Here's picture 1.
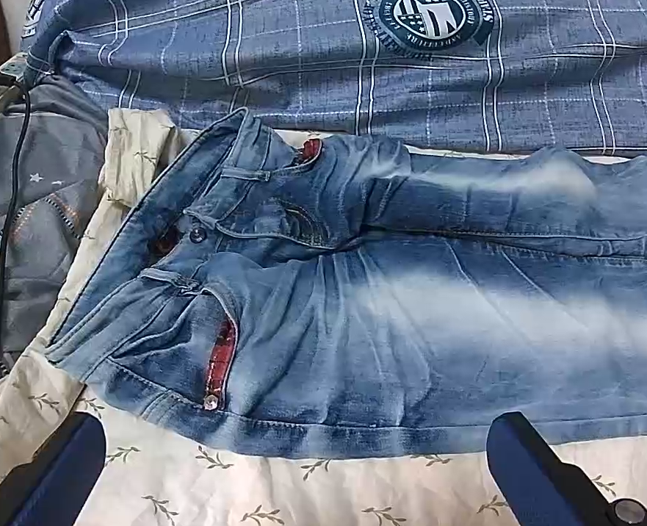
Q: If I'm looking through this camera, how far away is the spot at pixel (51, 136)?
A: Roughly 460 mm from the viewpoint.
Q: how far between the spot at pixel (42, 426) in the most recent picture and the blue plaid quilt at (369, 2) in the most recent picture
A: Around 544 mm, point to point.
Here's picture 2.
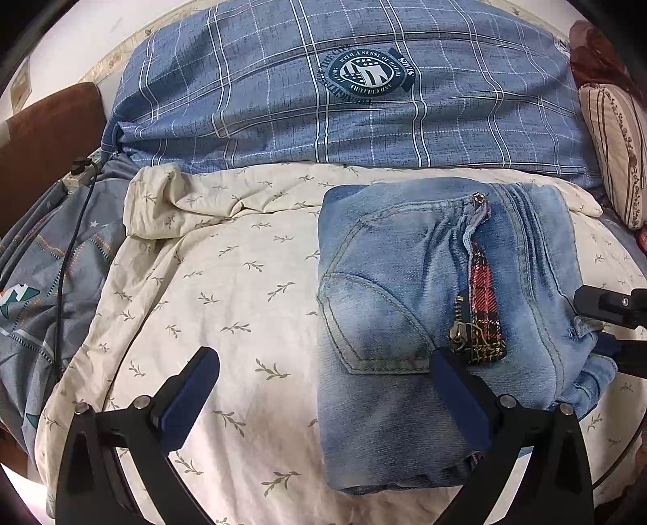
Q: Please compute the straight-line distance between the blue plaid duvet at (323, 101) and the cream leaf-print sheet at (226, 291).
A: 297 mm
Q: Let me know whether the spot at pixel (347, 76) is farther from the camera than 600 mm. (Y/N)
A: N
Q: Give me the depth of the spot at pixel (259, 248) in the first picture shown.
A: Estimated at 375 mm.
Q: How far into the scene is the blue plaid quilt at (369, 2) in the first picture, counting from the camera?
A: The blue plaid quilt at (369, 2) in the first picture sits about 478 mm away.
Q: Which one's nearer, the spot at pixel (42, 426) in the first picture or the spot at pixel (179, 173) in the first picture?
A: It's the spot at pixel (42, 426) in the first picture.
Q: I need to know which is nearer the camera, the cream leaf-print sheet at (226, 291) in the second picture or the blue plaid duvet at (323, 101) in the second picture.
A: The cream leaf-print sheet is closest.
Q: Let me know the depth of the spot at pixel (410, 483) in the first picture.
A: Estimated at 237 mm.
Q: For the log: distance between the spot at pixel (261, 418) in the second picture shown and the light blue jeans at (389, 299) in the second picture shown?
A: 109 mm
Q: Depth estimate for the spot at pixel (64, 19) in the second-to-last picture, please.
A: That's 455 mm.
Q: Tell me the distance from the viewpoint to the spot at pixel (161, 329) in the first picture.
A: It's about 296 mm away.
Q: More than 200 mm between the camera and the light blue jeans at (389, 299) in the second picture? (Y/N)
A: N
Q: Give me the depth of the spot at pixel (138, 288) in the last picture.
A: 231 mm from the camera.
